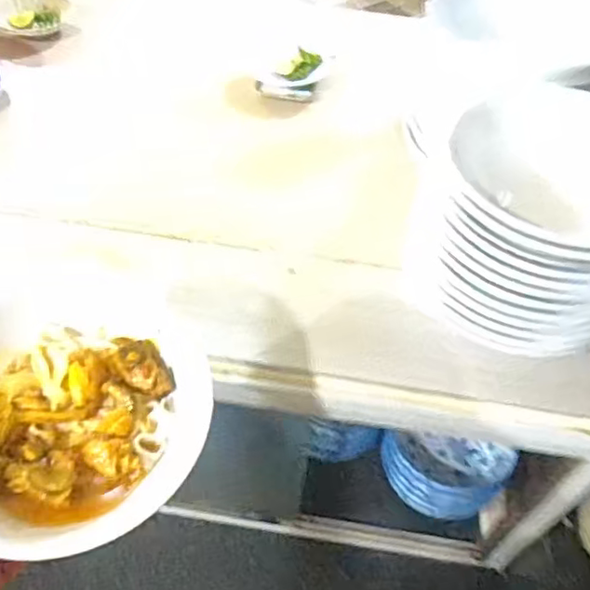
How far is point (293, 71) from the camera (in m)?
0.859
